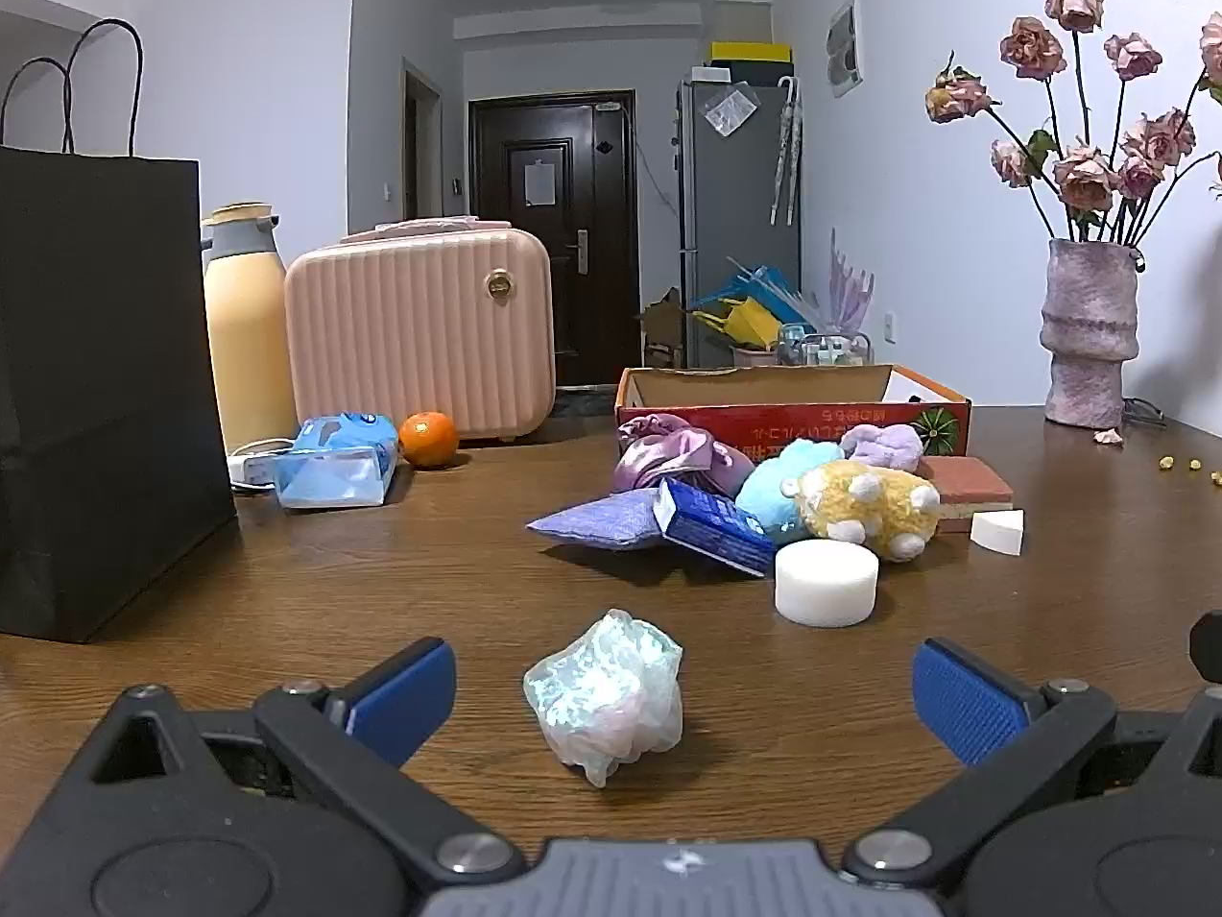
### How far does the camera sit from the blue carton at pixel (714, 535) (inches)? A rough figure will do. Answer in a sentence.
In this image, the depth of the blue carton at pixel (714, 535) is roughly 17 inches.

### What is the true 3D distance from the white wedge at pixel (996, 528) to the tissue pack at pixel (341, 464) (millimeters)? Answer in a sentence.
A string stretched from the white wedge at pixel (996, 528) to the tissue pack at pixel (341, 464) would measure 537 millimeters.

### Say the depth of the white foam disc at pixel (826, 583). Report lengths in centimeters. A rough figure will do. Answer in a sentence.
From where the picture was taken, the white foam disc at pixel (826, 583) is about 39 centimeters away.

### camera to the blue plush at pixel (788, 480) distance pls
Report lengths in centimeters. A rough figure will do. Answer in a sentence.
In this image, the depth of the blue plush at pixel (788, 480) is roughly 46 centimeters.

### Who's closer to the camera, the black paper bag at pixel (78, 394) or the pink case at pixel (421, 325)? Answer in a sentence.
In the comparison between the black paper bag at pixel (78, 394) and the pink case at pixel (421, 325), the closer to the camera is the black paper bag.

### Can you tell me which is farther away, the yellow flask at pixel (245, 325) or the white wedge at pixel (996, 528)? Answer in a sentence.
Of the yellow flask at pixel (245, 325) and the white wedge at pixel (996, 528), the one farther from the camera is the yellow flask.

